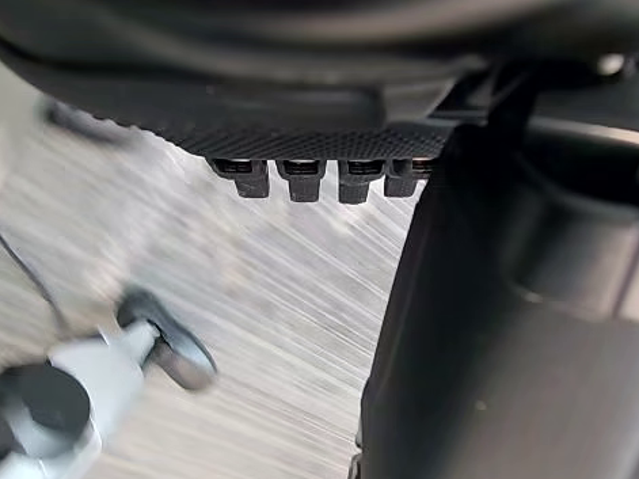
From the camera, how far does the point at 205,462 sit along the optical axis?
0.785 meters

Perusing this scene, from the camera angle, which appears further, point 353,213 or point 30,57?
point 353,213

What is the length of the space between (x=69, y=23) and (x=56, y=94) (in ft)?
0.044

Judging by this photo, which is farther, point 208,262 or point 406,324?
point 208,262

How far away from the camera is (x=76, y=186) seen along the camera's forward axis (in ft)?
1.813

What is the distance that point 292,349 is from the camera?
74.4 centimetres

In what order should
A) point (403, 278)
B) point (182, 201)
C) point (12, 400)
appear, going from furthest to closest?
1. point (182, 201)
2. point (12, 400)
3. point (403, 278)

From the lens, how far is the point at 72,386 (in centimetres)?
36.4

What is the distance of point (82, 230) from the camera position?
0.573m

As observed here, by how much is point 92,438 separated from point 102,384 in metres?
0.071

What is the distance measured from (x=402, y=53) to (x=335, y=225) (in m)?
0.636

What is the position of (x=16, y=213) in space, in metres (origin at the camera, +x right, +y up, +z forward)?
(-0.401, 0.034, 0.542)

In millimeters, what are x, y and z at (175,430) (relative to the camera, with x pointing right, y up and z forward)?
(-265, -354, 737)

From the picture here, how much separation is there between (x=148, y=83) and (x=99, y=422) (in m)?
0.416

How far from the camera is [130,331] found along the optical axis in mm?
555

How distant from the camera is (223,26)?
45 millimetres

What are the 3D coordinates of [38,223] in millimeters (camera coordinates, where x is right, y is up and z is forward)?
(-380, 21, 554)

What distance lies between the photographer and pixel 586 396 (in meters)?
0.045

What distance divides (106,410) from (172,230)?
282 millimetres

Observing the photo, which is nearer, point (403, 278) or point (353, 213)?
point (403, 278)

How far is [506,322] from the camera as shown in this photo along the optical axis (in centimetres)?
4.5

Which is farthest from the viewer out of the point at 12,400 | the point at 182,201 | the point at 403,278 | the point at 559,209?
the point at 182,201
